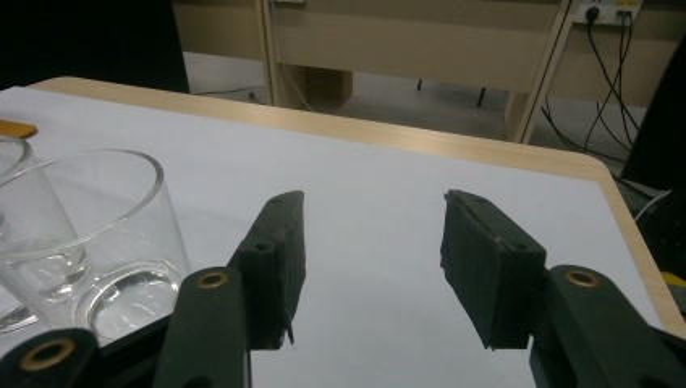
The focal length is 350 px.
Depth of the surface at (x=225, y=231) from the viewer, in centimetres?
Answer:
~25.0 cm.
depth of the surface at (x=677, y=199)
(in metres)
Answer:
~1.075 m.
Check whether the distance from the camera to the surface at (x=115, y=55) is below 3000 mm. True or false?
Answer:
True.
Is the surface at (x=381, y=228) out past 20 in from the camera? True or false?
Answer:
False.
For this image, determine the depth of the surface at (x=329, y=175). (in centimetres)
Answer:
~30.9 cm.
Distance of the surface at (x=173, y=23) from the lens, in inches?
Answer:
~52.3 in.
